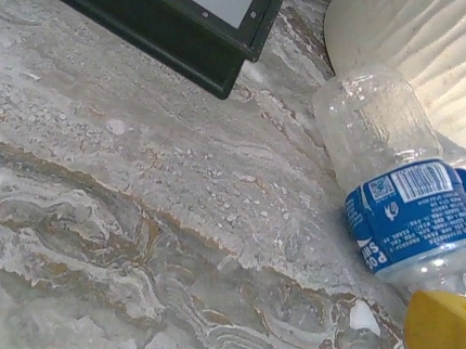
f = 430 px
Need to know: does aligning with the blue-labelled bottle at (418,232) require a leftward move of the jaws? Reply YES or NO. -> NO.
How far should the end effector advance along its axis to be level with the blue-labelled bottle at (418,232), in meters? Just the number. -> 0.114
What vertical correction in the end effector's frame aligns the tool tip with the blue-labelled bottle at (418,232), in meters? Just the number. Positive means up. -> -0.058
